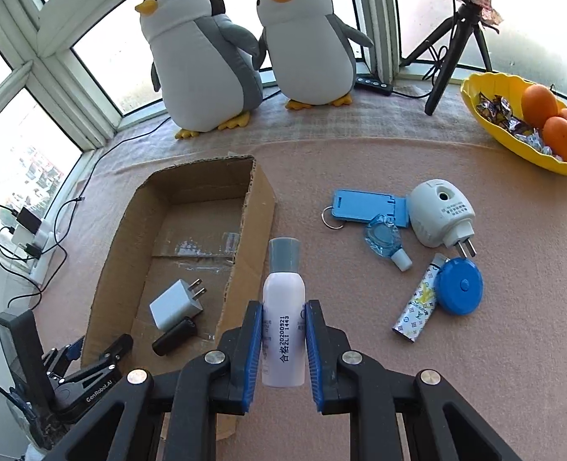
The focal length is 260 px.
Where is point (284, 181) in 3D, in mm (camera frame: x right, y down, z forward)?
(1, -58, 300)

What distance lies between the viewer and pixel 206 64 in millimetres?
310

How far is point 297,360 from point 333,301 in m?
0.115

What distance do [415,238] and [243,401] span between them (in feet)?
0.704

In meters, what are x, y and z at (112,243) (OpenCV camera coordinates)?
(-0.193, 0.013, 0.245)

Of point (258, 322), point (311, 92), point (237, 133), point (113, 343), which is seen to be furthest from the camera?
point (237, 133)

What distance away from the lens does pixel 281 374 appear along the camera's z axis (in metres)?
0.102

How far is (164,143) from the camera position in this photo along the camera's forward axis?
442 mm

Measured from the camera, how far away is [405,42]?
316 millimetres

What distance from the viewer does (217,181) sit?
0.281 m

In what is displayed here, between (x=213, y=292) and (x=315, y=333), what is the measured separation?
175 mm

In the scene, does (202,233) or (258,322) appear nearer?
(258,322)

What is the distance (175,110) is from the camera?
0.379 metres

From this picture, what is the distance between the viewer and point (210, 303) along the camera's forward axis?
0.783ft

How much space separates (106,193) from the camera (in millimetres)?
424

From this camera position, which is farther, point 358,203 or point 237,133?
point 237,133

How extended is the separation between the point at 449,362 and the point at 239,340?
18.1 centimetres

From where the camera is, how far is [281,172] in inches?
12.10

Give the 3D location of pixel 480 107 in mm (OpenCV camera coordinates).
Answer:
(258, -166, 233)

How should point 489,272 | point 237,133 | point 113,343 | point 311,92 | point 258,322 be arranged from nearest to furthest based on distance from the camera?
point 258,322
point 489,272
point 113,343
point 311,92
point 237,133

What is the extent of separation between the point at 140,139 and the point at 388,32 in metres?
0.537

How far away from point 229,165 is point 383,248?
0.555 feet

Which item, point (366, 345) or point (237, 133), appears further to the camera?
point (237, 133)
